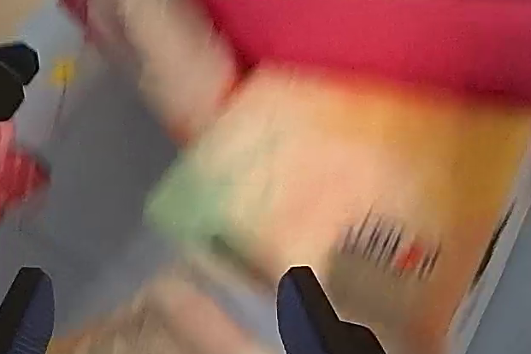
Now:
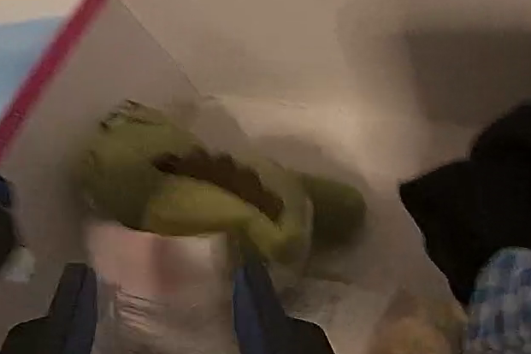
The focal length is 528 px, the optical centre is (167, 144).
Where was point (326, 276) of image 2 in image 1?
hidden
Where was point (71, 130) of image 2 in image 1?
out of view
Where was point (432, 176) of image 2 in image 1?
out of view
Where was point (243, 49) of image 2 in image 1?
out of view
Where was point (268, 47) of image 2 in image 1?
out of view
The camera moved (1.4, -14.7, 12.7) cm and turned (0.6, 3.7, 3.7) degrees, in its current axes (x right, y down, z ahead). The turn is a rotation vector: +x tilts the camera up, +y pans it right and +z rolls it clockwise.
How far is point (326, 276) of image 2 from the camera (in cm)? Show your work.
Same point in image 1: hidden, so can't triangulate
Estimated depth ≈ 19.5 cm
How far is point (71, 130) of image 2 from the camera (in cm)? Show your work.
Same point in image 1: out of view, so can't triangulate
Estimated depth ≈ 24.1 cm
